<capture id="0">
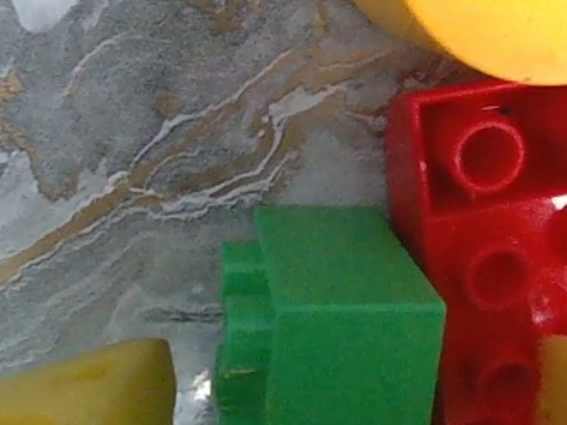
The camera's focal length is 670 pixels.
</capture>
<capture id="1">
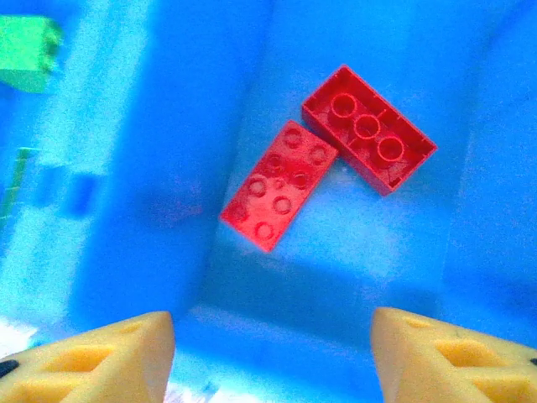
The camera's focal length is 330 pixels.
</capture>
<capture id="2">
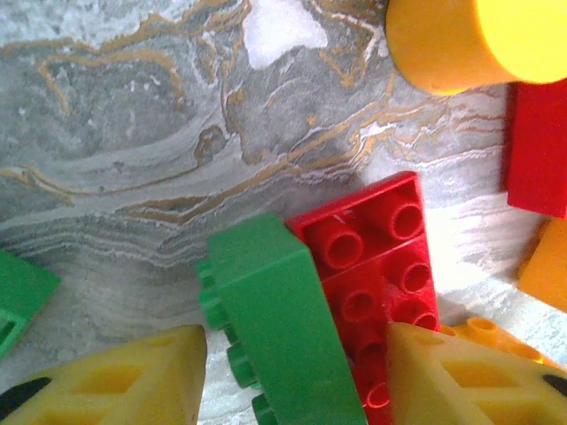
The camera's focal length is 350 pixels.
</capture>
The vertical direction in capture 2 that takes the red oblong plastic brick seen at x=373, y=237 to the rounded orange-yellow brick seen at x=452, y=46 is up.
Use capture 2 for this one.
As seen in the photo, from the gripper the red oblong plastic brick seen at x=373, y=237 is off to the right.
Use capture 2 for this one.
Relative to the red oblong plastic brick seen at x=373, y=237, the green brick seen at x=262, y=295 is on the left in the image.
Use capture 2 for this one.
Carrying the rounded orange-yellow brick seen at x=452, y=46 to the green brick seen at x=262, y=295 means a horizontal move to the left in the frame.
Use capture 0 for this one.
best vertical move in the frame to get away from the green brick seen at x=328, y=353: down
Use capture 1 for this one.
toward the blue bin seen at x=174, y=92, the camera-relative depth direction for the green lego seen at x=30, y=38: closer
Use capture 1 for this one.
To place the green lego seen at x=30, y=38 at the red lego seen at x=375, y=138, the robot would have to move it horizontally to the right in the image.
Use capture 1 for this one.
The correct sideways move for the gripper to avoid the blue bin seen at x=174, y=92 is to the right.
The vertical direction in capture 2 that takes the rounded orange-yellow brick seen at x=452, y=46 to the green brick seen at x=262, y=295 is down.
